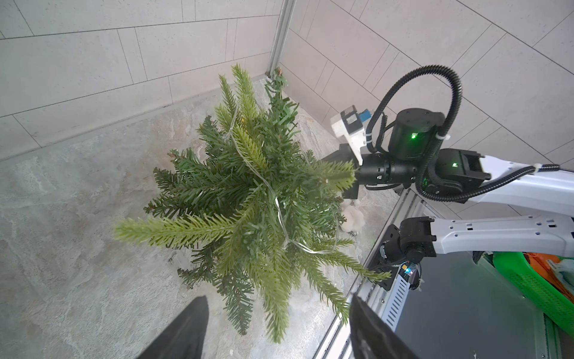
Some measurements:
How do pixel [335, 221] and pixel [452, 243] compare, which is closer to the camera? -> Pixel [335, 221] is closer to the camera.
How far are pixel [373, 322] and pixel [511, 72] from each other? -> roughly 72.6 centimeters
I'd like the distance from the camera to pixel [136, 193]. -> Depth: 46.1 centimeters.
